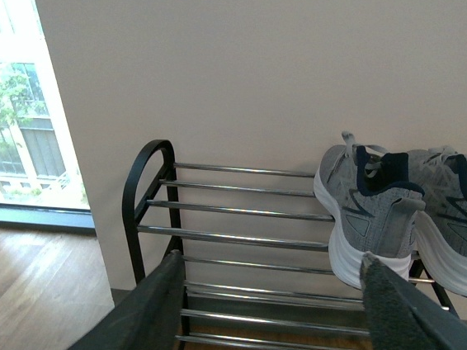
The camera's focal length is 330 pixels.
Q1. Are my fingertips within 700 mm of the grey knit sneaker at pixel (460,224)?
A1. Yes

